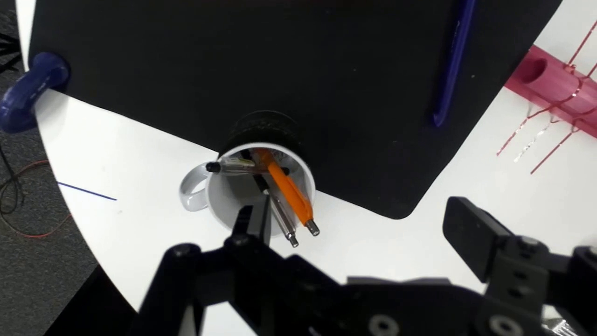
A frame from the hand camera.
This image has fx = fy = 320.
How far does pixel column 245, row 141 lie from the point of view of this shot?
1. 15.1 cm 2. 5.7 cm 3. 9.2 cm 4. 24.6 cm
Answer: 4
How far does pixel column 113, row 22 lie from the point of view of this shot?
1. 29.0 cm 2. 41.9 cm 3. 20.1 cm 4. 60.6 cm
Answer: 1
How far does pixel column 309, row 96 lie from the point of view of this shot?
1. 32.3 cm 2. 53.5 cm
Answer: 1
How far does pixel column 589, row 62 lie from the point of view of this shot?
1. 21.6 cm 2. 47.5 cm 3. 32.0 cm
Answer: 3
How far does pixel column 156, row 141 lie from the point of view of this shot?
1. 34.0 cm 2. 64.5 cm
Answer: 1
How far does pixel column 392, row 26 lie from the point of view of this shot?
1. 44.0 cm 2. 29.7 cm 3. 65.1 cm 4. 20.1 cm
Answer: 2
